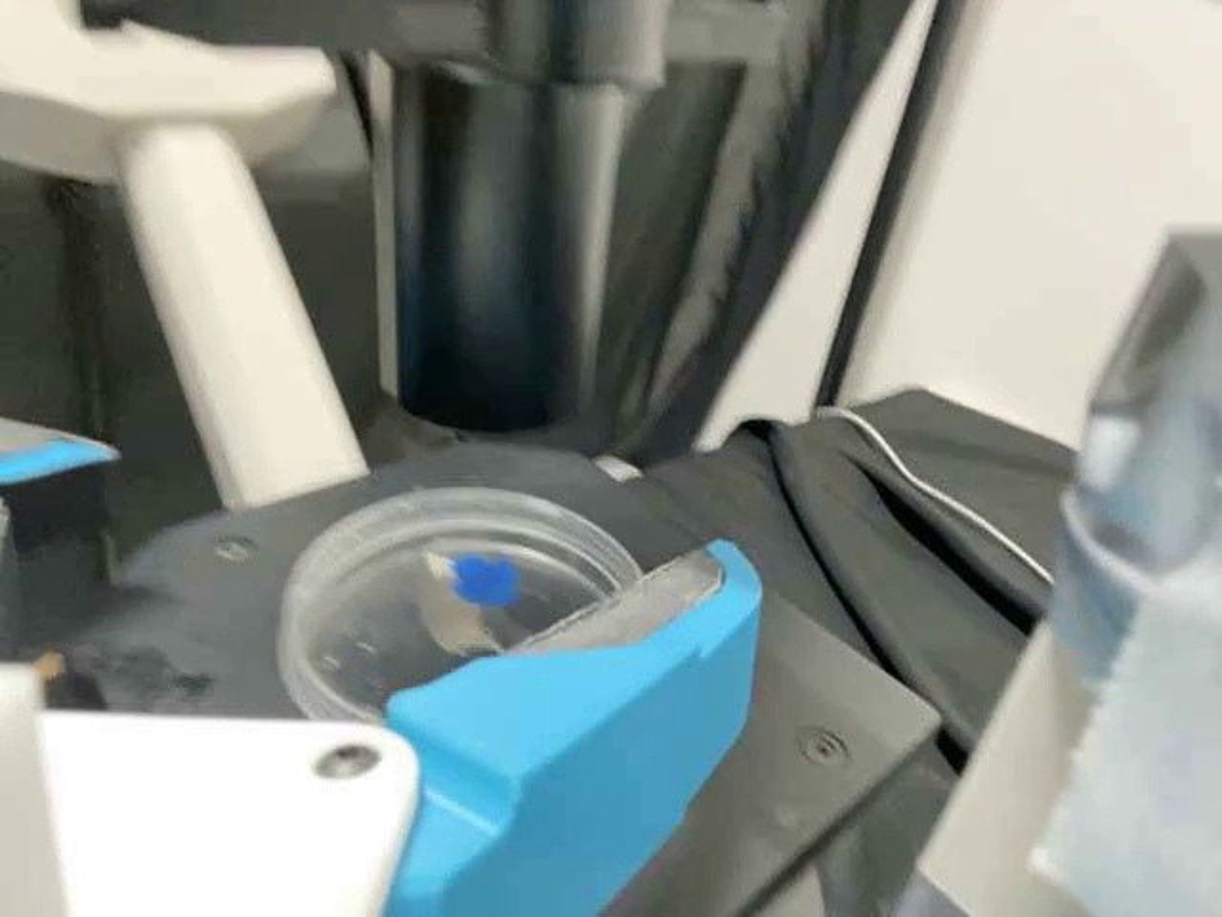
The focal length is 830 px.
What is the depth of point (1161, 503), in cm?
7.0
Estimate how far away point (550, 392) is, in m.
0.184
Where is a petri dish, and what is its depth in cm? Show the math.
Location: (375, 597)
Endpoints: (279, 662), (566, 509)
Size in the image = √((566 − 279)² + (662 − 509)²) = 325 px
Actual size ≈ 9.4 cm
Depth = focal length × actual size / size in the image = 830 × 9.4 / 325 = 24.0 cm
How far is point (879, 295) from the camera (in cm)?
110.8
